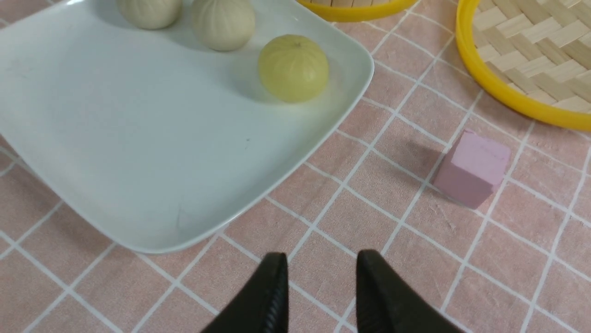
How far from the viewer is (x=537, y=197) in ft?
1.010

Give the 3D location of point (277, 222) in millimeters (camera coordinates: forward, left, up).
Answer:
(282, 18, -32)

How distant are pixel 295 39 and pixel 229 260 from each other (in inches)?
6.44

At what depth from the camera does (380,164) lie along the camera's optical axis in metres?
0.311

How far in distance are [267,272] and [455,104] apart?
28.9cm

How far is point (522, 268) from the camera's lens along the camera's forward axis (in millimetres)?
280

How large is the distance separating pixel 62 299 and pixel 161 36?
0.216 metres

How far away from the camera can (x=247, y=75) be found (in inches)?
13.26

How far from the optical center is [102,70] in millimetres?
329

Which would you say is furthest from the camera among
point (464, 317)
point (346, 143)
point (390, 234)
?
point (346, 143)

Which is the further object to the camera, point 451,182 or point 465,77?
point 465,77

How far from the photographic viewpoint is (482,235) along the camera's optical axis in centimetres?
29.0

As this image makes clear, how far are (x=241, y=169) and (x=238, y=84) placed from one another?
0.255ft

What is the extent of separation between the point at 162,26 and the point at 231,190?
0.534ft

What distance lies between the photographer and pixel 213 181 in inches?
11.41

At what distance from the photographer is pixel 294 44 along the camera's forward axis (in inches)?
11.93

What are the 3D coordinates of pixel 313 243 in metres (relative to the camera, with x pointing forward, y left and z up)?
(0.277, -0.006, -0.046)

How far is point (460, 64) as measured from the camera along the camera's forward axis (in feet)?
1.207

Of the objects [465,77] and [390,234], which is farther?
[465,77]

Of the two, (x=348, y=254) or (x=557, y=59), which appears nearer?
(x=348, y=254)

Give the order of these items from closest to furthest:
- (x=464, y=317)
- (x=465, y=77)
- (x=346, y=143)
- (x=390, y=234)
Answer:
(x=464, y=317) < (x=390, y=234) < (x=346, y=143) < (x=465, y=77)

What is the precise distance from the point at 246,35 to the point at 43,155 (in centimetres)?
17.2

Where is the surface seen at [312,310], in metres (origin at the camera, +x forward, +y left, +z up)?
(0.256, -0.005, -0.083)
